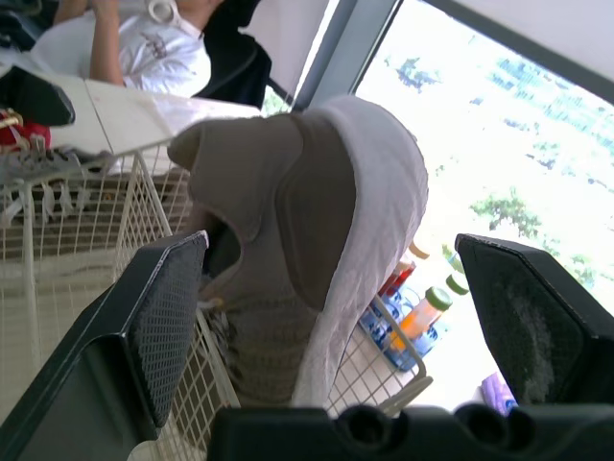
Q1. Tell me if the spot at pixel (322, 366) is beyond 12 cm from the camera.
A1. Yes.

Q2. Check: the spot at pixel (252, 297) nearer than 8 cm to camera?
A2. No.

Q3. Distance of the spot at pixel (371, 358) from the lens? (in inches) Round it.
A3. It's about 19 in away.

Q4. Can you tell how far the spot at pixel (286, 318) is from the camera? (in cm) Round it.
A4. Maybe 17 cm.

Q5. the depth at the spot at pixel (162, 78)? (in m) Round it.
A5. Around 0.98 m.

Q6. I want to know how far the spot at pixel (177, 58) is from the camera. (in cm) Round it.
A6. The spot at pixel (177, 58) sits about 100 cm away.

